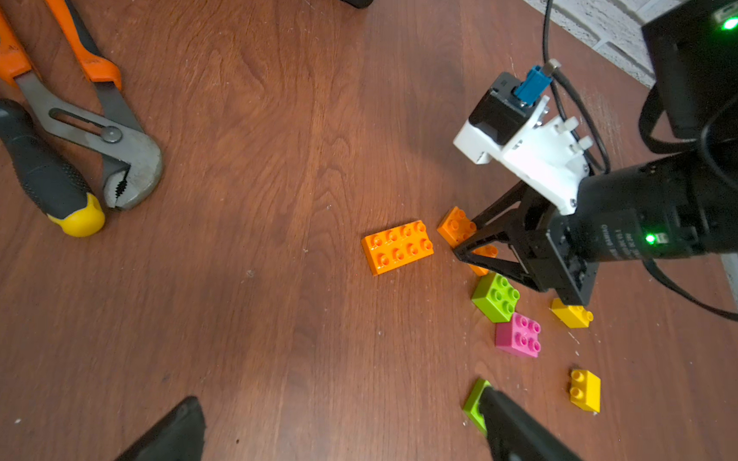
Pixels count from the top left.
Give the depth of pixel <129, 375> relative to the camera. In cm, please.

16.0 centimeters.

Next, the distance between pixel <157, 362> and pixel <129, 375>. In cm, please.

1.5 centimeters.

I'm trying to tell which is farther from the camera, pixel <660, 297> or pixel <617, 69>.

Pixel <617, 69>.

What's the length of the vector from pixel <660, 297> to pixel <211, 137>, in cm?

60.3 centimeters.

